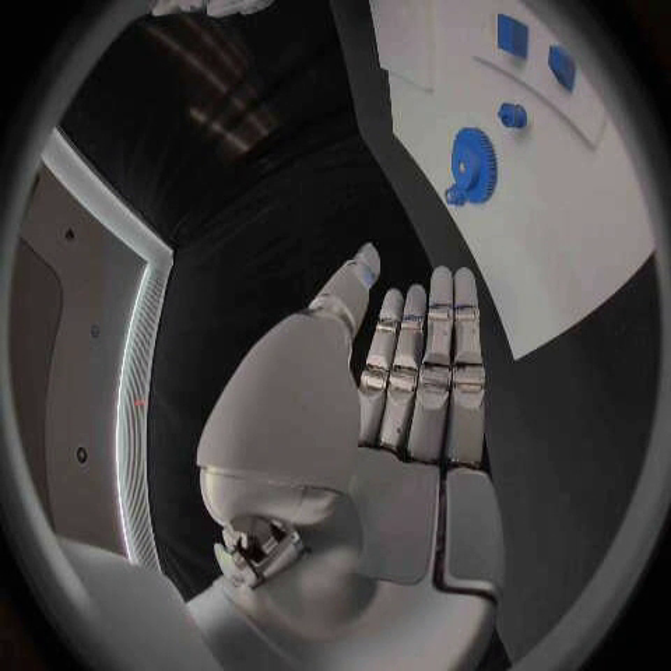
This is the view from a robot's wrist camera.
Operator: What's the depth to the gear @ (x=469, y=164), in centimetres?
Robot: 12.1
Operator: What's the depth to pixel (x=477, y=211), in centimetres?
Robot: 15.6
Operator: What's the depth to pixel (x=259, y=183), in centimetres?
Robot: 123.0
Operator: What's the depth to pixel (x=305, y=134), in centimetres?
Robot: 104.4
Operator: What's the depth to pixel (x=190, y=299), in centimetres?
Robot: 117.5
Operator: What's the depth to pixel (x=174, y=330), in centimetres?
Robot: 116.8
